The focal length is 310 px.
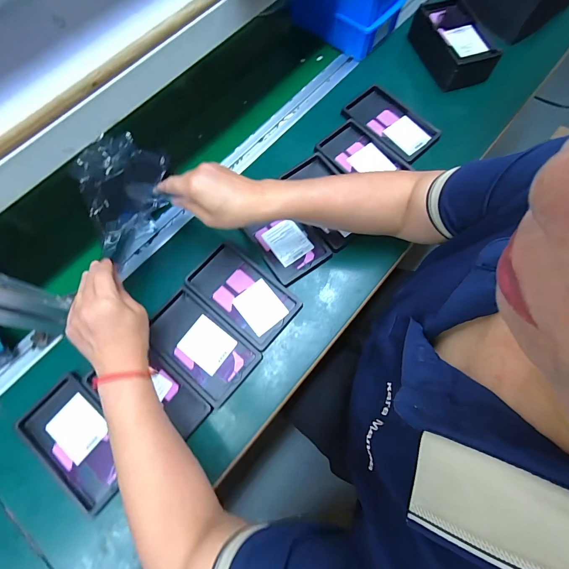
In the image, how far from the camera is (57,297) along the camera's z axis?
1.428 feet

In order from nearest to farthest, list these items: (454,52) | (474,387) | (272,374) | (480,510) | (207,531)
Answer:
(480,510) < (474,387) < (207,531) < (272,374) < (454,52)

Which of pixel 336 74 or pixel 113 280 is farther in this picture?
pixel 336 74

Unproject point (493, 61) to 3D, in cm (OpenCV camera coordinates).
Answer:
(37.0, -39.5, 55.4)

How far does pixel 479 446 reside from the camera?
0.158 meters

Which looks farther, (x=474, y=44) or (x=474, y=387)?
(x=474, y=44)

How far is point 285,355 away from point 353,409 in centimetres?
14.4

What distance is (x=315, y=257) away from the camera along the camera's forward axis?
48.4 centimetres

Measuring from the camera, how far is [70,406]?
1.380ft

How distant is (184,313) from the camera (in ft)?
1.495

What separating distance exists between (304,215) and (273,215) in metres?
0.040

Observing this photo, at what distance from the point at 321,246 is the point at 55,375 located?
16.46 inches

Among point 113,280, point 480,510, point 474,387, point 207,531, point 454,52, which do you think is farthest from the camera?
point 454,52

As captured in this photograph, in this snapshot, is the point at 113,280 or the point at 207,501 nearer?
the point at 207,501

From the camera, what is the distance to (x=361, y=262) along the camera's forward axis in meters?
0.492

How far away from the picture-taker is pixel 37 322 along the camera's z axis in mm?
389

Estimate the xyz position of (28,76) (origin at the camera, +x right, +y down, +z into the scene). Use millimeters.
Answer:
(-268, -217, 326)

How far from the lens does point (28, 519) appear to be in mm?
392

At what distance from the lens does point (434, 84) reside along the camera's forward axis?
1.957 ft

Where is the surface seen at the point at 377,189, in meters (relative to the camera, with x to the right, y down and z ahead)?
(0.118, -0.120, 0.395)

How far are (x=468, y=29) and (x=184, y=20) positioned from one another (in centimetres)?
53.8

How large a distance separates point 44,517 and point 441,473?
19.13 inches

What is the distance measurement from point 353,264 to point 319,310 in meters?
0.096
